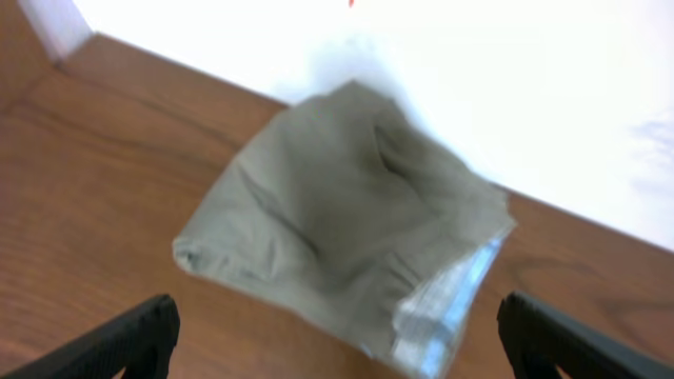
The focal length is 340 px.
The span of the cloth at <344, 212> from edge to edge is 9 in.
The estimated depth of the cloth at <344, 212> from the camera is 14 in.
